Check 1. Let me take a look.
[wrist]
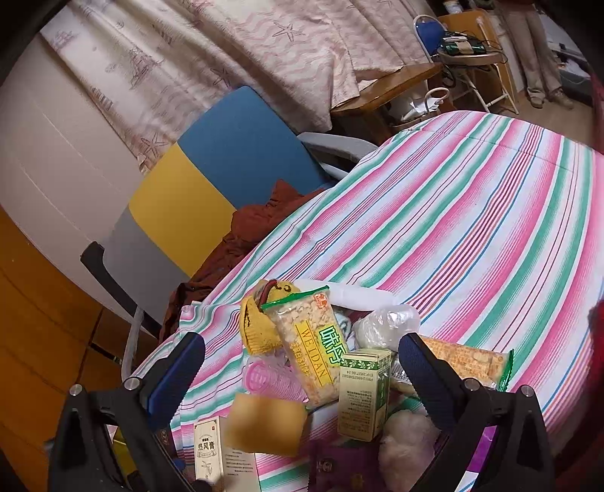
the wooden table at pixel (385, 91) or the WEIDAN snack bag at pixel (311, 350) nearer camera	The WEIDAN snack bag
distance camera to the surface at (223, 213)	0.88 m
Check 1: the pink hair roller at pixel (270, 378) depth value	0.19 m
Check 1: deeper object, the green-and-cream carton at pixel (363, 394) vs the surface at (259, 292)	The surface at (259, 292)
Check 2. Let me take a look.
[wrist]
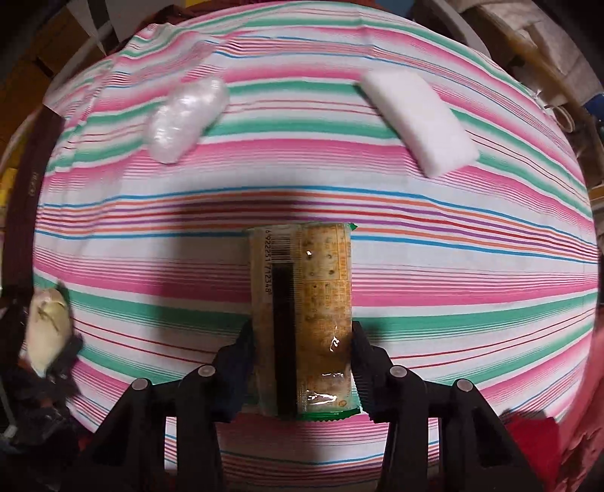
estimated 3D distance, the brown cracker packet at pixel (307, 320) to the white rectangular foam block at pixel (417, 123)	0.15 m
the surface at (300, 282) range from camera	0.10 m
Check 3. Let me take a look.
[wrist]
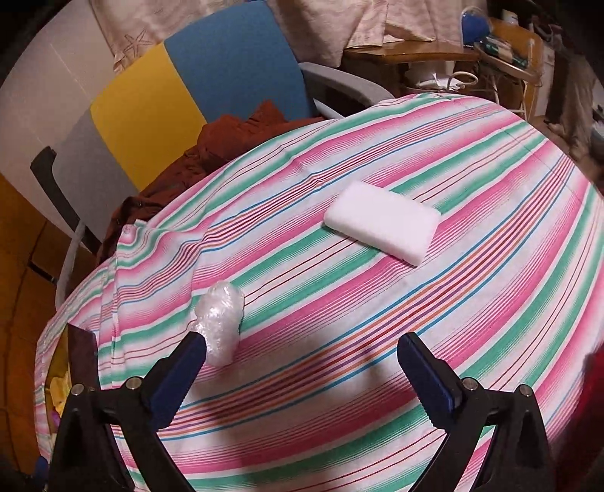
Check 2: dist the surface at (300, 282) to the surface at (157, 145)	0.14 m
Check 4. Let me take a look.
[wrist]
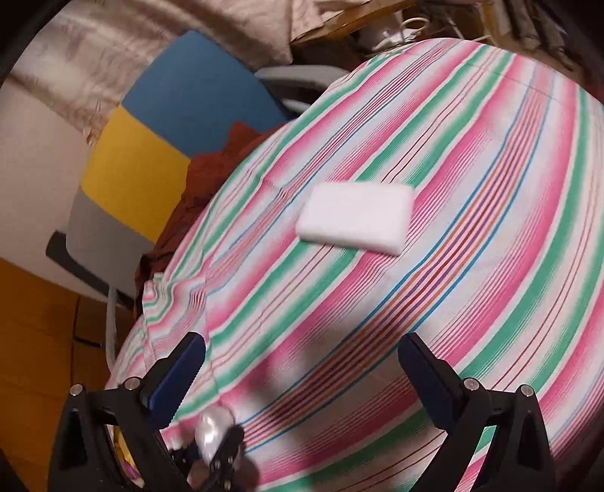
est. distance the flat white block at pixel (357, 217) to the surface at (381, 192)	0.03 m
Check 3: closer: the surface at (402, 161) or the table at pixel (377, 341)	The table at pixel (377, 341)
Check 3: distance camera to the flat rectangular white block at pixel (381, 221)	0.19 m
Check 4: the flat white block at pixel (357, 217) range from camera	0.17 m
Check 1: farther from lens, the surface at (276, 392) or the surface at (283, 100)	The surface at (283, 100)
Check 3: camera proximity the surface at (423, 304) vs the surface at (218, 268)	The surface at (423, 304)
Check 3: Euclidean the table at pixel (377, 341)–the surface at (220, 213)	0.23 m
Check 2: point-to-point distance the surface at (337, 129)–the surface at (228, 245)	0.10 m
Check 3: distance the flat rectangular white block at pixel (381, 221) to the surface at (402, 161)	0.11 m
